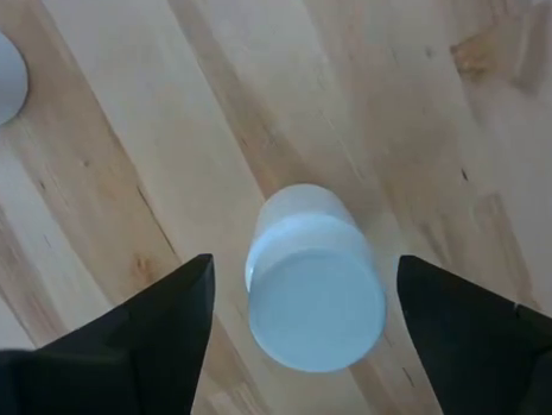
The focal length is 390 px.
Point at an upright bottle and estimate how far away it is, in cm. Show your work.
Pixel: (313, 299)
Edges: (246, 285), (376, 271)
Span in the image = sqrt((376 - 246)^2 + (285 - 271)^2) = 131 px
True span: about 3.4 cm
Distance = focal length * true span / span in the image = 390 * 3.4 / 131 = 10.1 cm
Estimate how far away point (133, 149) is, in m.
0.162
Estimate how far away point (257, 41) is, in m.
0.151
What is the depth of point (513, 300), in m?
0.176
